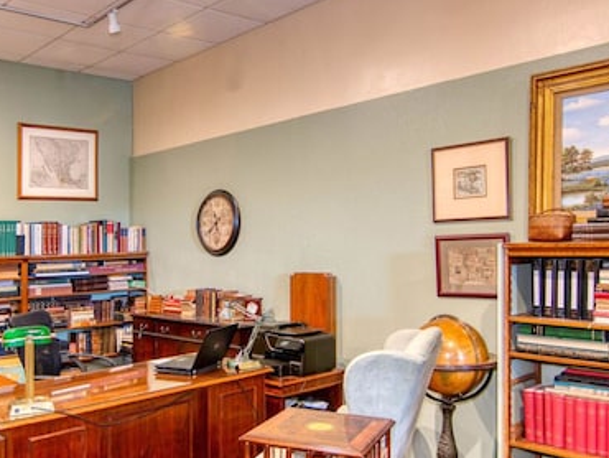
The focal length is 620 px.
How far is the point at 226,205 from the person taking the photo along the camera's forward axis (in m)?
5.41

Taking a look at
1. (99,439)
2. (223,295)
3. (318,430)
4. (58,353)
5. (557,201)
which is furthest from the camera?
(223,295)

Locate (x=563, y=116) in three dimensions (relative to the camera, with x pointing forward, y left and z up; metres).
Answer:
(3.53, -1.36, 0.60)

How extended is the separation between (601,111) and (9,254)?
4.70 meters

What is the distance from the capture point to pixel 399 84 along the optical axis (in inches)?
167

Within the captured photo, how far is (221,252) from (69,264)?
1.54 m

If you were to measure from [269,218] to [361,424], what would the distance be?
2.83 metres

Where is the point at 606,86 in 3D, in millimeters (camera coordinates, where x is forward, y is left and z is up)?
(3393, -1512, 719)

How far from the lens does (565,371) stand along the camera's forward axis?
11.0ft

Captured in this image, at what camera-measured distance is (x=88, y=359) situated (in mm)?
5784

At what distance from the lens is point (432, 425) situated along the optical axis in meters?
4.10

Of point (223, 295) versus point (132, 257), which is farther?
point (132, 257)

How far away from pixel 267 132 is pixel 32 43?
2.24 metres

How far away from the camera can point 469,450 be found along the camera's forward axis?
3.86 m

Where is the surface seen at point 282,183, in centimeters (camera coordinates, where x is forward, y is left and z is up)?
(496, 19, 36)

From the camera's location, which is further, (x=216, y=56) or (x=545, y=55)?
(x=216, y=56)

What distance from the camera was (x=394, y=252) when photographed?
4.25 m

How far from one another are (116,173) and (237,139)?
1.79 metres

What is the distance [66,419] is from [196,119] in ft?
11.5

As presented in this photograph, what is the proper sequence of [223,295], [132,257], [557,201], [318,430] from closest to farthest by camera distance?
[318,430], [557,201], [223,295], [132,257]

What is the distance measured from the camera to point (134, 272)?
20.4ft

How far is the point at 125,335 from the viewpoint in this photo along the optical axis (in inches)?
237

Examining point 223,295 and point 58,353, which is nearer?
point 58,353
